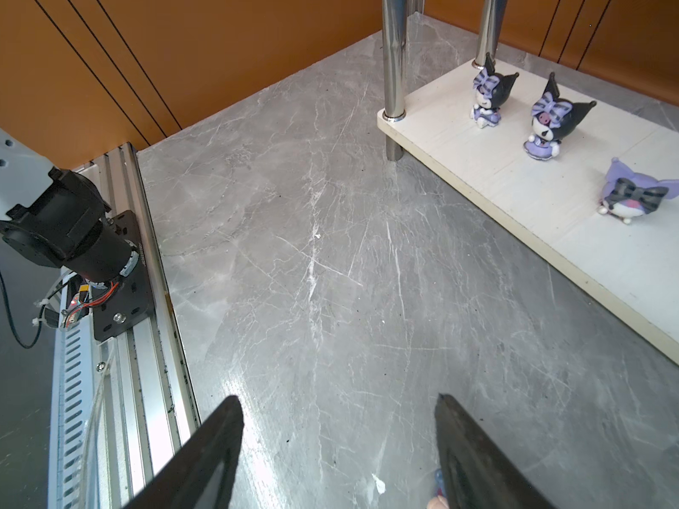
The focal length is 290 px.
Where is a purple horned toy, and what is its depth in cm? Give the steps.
Location: (492, 85)
Edge pixels: (473, 86), (506, 99)
Span in pixels = √((506 − 473)² + (99 − 86)²) = 35 px
True span ≈ 3.7 cm
Depth = focal length × true span / span in pixels = 290 × 3.7 / 35 = 30.7 cm
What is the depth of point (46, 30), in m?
0.441
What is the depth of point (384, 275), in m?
0.330
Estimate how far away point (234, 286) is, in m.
0.356
